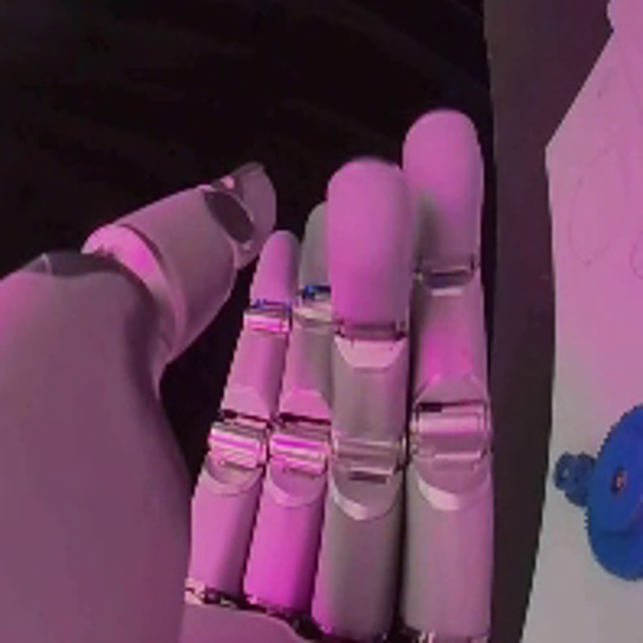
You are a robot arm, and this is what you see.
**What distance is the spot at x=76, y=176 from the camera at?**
I'd say 72.3 cm.

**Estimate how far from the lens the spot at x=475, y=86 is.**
It's 96.4 cm away.

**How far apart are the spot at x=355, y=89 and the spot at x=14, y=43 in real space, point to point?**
Straight line: 79.6 cm.

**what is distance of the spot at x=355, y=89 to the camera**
Close to 89.0 cm.

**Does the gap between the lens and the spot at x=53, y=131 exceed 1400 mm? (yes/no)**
no

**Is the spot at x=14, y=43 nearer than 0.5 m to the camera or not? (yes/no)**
no

